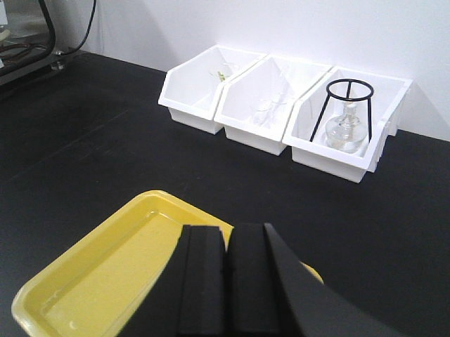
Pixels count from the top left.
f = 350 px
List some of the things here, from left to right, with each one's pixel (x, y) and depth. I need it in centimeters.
1. yellow tray: [93, 288]; 48.9 cm
2. white plastic bin: [191, 91]; 84.6 cm
3. white plastic bin: [254, 109]; 80.7 cm
4. clear glass flask: [346, 133]; 66.7 cm
5. white plastic bin: [389, 92]; 69.1 cm

